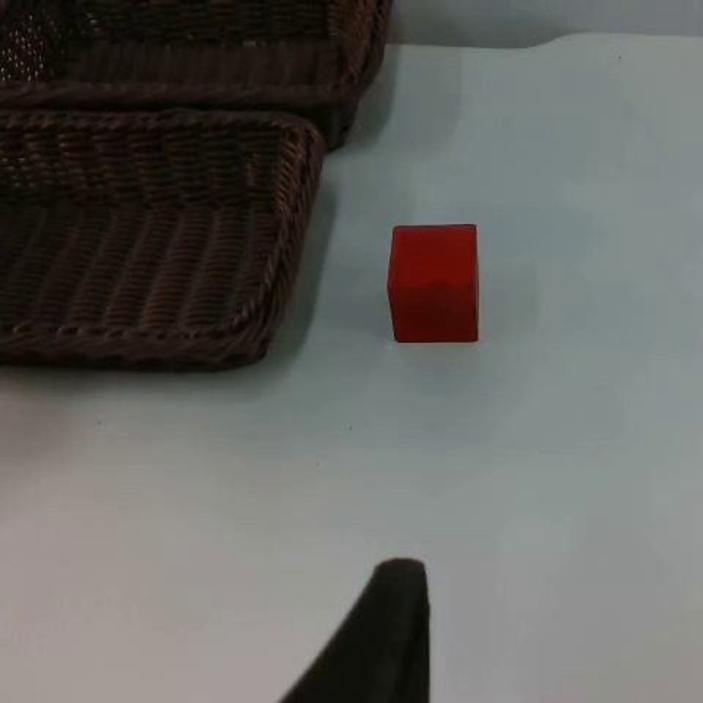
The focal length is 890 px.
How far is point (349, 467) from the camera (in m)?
0.466
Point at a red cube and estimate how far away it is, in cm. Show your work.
Position in the image: (435, 283)
Endpoints: (432, 226), (432, 341)
Size in the image = 341 − 226 = 115 px
Physical size ≈ 6.6 cm
Depth = focal length × physical size / size in the image = 890 × 6.6 / 115 = 51.1 cm
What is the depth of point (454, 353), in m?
0.514
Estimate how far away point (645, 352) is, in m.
0.509
